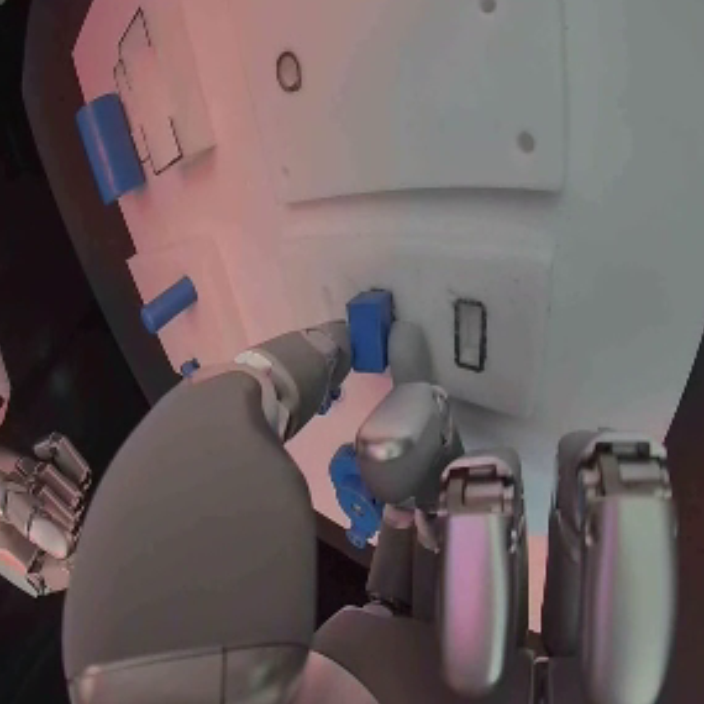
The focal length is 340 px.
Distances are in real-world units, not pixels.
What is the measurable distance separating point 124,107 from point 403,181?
0.19 metres

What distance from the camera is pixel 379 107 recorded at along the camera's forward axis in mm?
99

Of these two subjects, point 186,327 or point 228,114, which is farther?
point 186,327

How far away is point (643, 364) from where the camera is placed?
0.09 metres

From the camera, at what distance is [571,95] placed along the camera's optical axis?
0.236 feet

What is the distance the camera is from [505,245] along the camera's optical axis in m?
0.10

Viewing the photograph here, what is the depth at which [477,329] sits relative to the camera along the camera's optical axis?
0.380ft

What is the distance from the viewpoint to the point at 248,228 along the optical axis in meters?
0.17

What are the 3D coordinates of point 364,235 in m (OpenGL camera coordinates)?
(0.005, 0.036, -0.129)

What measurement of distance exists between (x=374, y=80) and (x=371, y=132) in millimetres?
14

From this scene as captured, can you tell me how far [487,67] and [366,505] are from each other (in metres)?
0.19

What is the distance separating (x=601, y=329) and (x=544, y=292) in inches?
0.88

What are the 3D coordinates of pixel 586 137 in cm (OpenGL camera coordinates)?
(6.3, 4.9, -7.4)

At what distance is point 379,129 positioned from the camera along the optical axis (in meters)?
0.10

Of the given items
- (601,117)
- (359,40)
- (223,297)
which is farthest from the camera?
(223,297)

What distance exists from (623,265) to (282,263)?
139 mm

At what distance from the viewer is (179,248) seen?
7.88 inches

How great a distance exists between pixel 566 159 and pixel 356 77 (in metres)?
0.07

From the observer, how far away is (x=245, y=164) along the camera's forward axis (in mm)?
150

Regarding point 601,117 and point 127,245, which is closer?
point 601,117

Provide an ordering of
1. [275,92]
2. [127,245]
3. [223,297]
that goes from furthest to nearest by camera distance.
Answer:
[127,245], [223,297], [275,92]

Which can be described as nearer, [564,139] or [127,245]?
[564,139]

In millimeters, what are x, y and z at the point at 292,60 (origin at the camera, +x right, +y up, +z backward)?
(-21, 84, -107)
